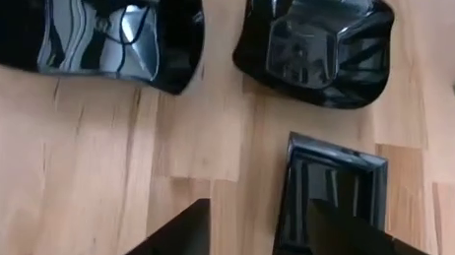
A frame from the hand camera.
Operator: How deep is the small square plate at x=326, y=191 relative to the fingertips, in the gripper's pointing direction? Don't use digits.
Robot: Six centimetres.
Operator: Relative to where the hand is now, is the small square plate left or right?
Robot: Right.
